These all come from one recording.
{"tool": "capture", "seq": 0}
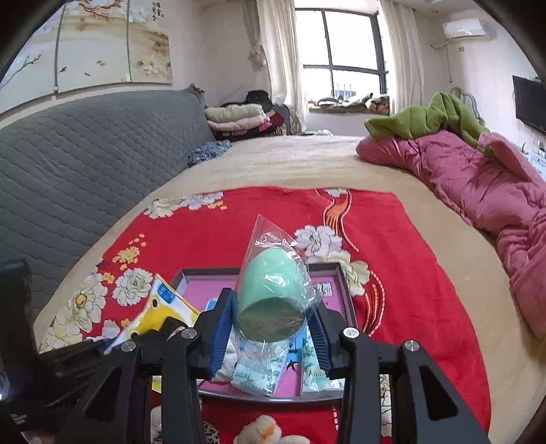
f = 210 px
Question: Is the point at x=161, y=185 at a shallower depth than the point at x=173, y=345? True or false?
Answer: false

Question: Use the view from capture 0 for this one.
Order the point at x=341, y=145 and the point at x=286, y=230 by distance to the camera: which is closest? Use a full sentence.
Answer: Between the point at x=341, y=145 and the point at x=286, y=230, the one closer to the camera is the point at x=286, y=230.

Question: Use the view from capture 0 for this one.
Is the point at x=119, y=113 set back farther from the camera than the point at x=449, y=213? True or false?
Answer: true

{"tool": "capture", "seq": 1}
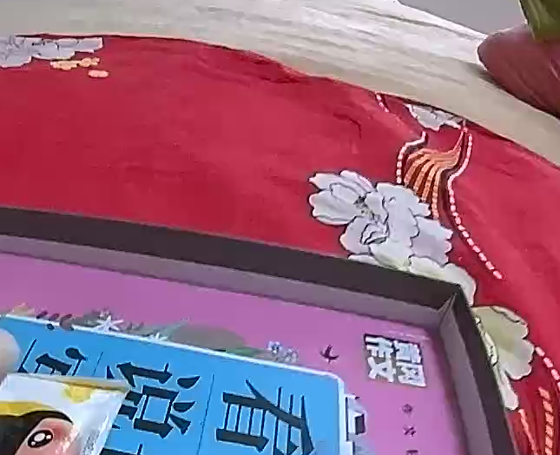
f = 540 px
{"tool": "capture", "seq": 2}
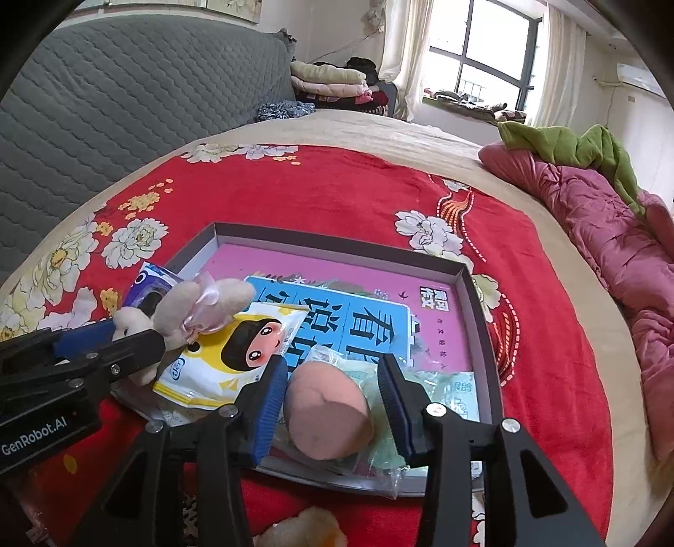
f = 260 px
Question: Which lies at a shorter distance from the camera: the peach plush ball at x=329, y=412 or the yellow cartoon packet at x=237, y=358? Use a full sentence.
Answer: Of the peach plush ball at x=329, y=412 and the yellow cartoon packet at x=237, y=358, nearest the camera position is the peach plush ball.

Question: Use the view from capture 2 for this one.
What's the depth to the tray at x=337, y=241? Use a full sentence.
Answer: The scene depth at the tray at x=337, y=241 is 27.5 cm.

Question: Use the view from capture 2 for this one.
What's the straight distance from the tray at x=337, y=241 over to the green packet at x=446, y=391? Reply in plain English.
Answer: Straight-line distance, the tray at x=337, y=241 to the green packet at x=446, y=391: 18.7 cm.

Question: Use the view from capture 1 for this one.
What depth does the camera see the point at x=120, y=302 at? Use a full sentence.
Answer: As far as I can tell, the point at x=120, y=302 is 25.0 cm from the camera.

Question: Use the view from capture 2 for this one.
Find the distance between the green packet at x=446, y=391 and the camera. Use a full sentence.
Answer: The depth of the green packet at x=446, y=391 is 14.8 cm.

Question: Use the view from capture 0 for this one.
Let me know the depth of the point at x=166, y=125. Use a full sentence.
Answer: Measured from the camera, the point at x=166, y=125 is 100.0 cm away.

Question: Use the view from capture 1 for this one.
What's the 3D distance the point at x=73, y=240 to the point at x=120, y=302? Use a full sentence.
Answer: The direct distance between the point at x=73, y=240 and the point at x=120, y=302 works out to 4.6 cm.

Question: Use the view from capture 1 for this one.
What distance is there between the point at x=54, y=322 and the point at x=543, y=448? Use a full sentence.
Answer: The distance of the point at x=54, y=322 from the point at x=543, y=448 is about 24.7 cm.

